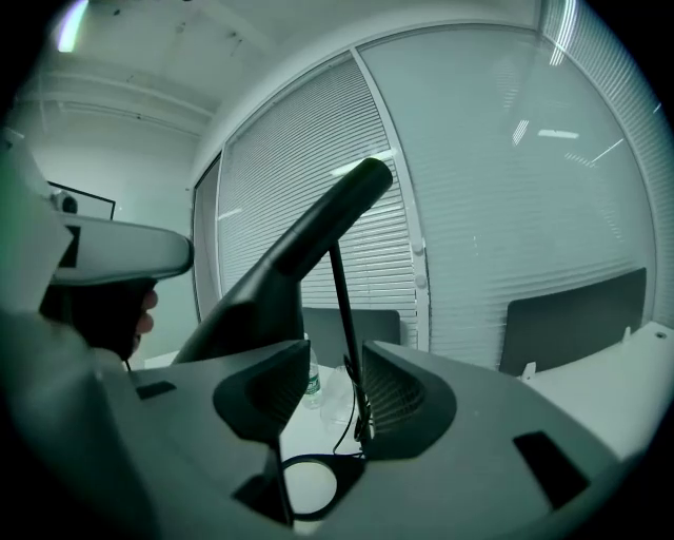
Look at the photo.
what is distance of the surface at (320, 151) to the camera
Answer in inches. 23.1in
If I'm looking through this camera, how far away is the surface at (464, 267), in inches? 14.8in
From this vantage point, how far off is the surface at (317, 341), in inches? 23.4in
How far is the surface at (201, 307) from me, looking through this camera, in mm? 1481mm
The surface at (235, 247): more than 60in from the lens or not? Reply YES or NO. NO
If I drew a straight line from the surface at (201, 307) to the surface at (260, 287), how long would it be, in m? 2.077m
